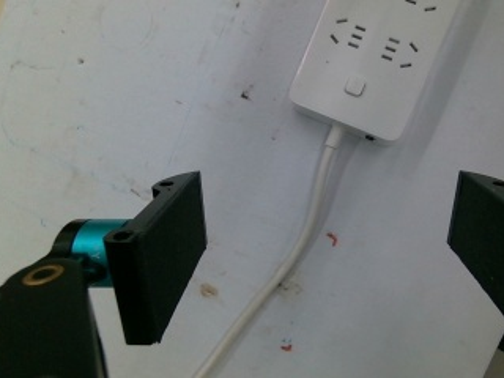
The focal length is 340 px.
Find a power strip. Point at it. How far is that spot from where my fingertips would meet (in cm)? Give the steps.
Where the fingertips would meet: at (326, 211), depth ~ 11.4 cm
Power strip: at (377, 38), depth ~ 24.0 cm
Forward = object depth - fingertip depth = 24.0 - 11.4 = 12.6 cm
Right of the fingertips ~ 4.6 cm
Down from the fingertips ~ -11.3 cm
Straight-line distance = sqrt(forward**2 + right**2 + down**2) = sqrt(12.6**2 + 4.6**2 + (-11.3)**2) = 17.5 cm
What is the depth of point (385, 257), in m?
0.267
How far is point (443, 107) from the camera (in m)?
0.261
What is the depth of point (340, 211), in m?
0.271
